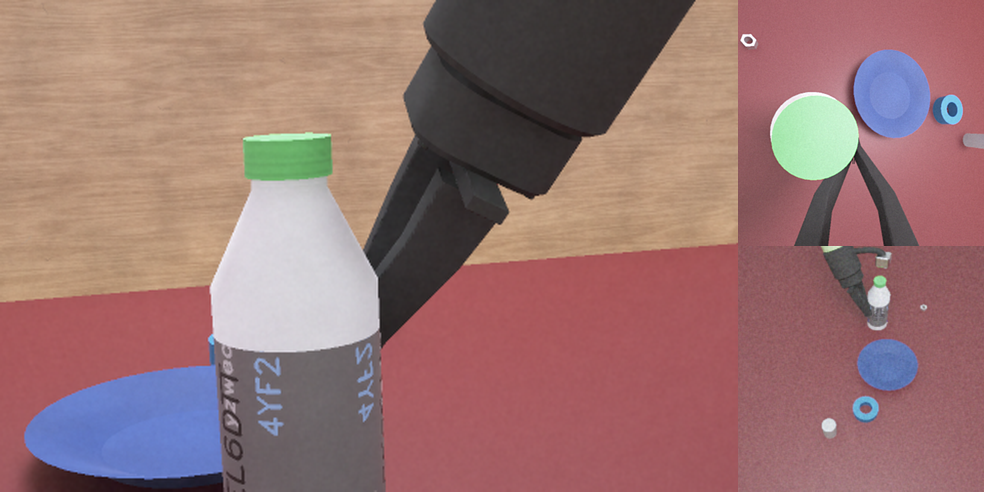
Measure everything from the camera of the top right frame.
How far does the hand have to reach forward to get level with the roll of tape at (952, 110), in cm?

14.8 centimetres

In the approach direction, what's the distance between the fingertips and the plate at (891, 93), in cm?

12.6 centimetres

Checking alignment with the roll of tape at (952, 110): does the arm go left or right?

right

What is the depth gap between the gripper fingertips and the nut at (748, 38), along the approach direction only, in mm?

96 millimetres

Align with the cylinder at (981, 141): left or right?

right

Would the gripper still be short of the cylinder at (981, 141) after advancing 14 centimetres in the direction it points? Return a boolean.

false

